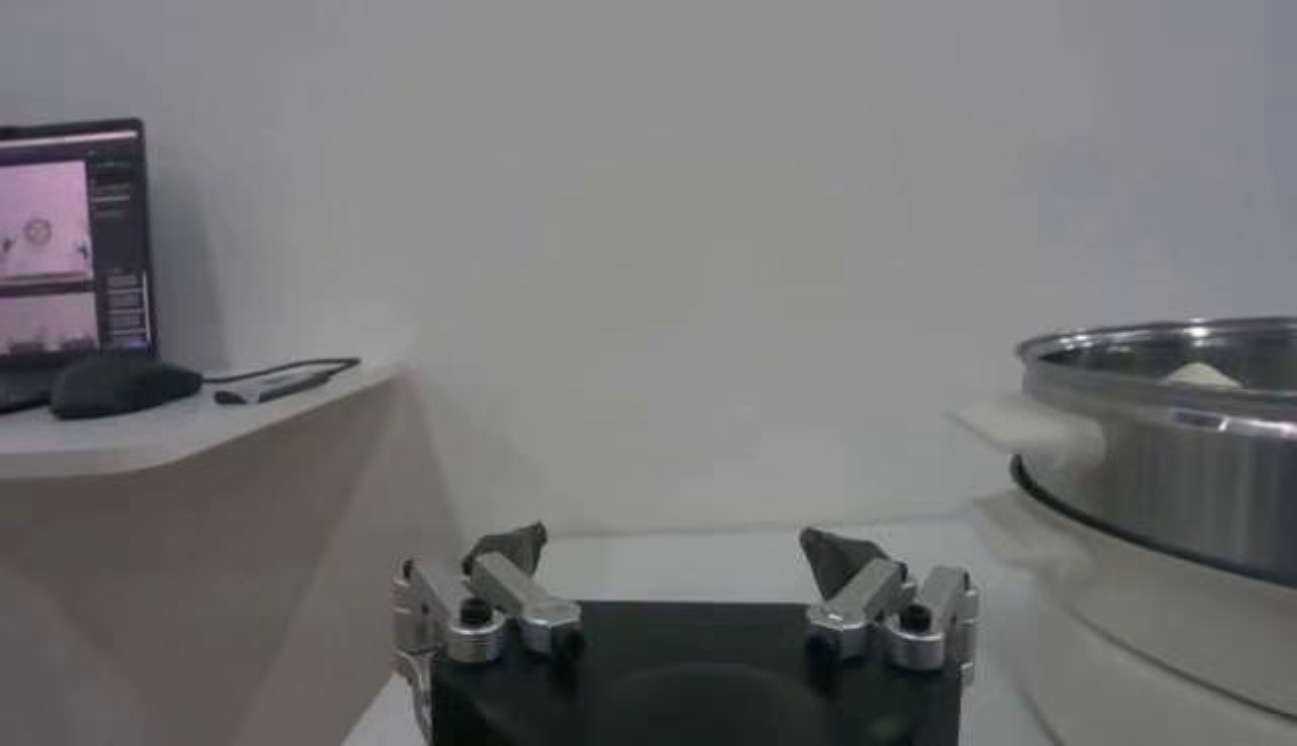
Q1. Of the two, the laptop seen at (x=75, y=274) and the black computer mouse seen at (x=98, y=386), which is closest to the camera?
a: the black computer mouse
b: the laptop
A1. a

